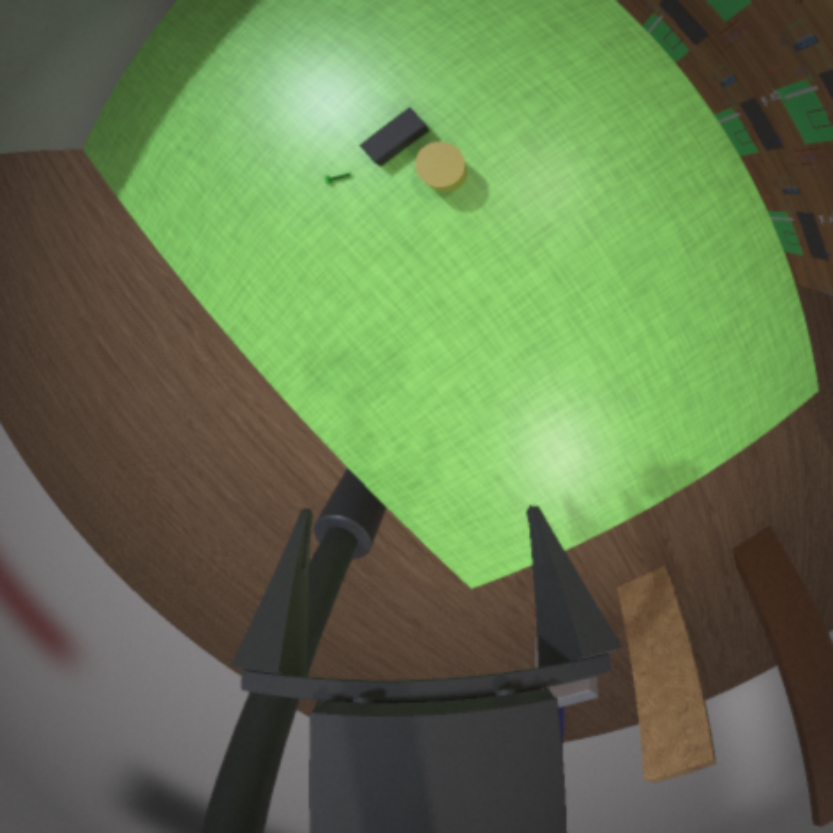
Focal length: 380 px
The axial distance from the jaws to the cylinder at <442, 166> is 0.28 metres.
Only counting the approach direction, the block at <394, 136> is forward of the fingertip plane by 0.31 metres.
The approach depth from the fingertips to the surface at <408, 440> is about 0.22 metres.
The Euclidean distance from the gripper fingertips to the surface at <717, 179> is 0.43 metres.
The axial distance from the jaws to the surface at <565, 71> is 0.33 metres.
Centering the tool tip on the cylinder at <442, 166> calls for a sideways translation of 0.03 metres right.
The lateral shift required before the jaws line up with the surface at <565, 71> is 0.15 metres right.
